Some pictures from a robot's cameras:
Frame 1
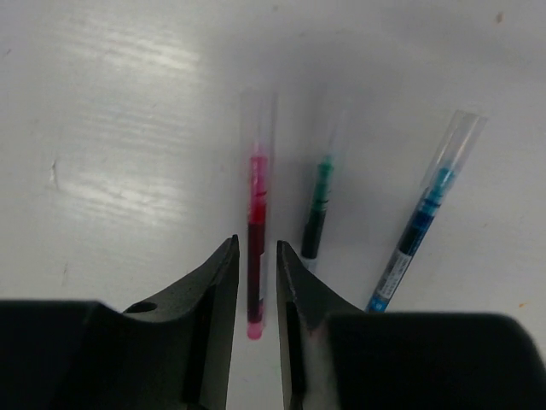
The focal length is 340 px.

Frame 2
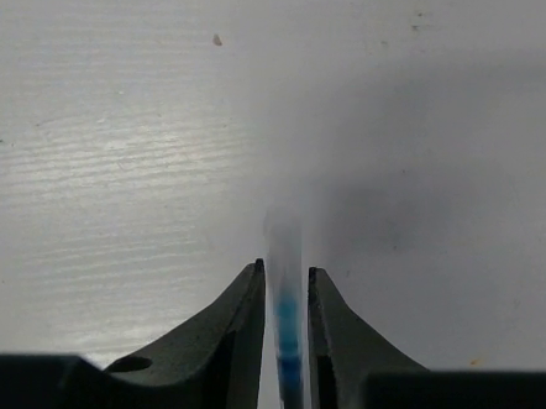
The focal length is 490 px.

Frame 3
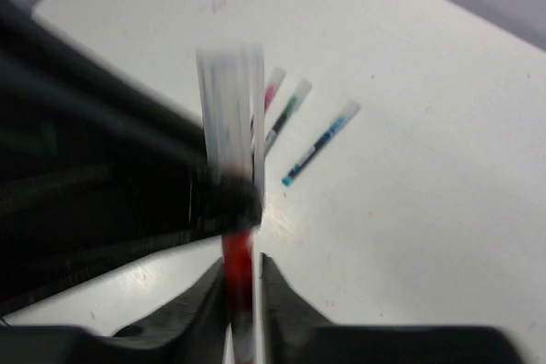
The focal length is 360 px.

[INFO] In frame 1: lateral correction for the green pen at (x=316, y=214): right: 29 millimeters
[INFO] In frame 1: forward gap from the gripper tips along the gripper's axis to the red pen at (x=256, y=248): 16 millimeters
